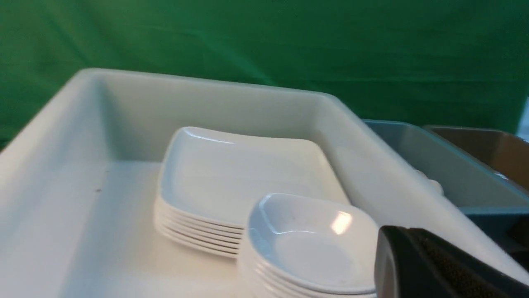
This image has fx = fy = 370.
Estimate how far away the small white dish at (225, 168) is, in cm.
47.9
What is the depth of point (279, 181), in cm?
51.9
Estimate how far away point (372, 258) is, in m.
0.325
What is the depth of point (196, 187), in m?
0.470
